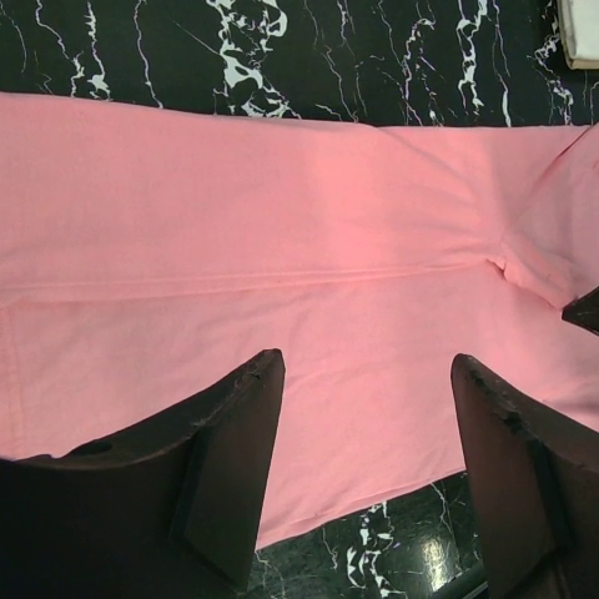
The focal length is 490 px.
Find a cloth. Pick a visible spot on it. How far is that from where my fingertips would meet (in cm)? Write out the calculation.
Where the fingertips would meet: pixel (367, 367), depth ~ 14.9 cm
Cloth: pixel (156, 246), depth ~ 31.5 cm
Forward = object depth - fingertip depth = 31.5 - 14.9 = 16.6 cm
Right of the fingertips ~ -13.9 cm
Down from the fingertips ~ -5.7 cm
Distance = sqrt(forward**2 + right**2 + down**2) = sqrt(16.6**2 + (-13.9)**2 + (-5.7)**2) = 22.4 cm
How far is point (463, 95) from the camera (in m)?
0.448
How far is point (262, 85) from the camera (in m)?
0.353
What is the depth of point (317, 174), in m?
0.371
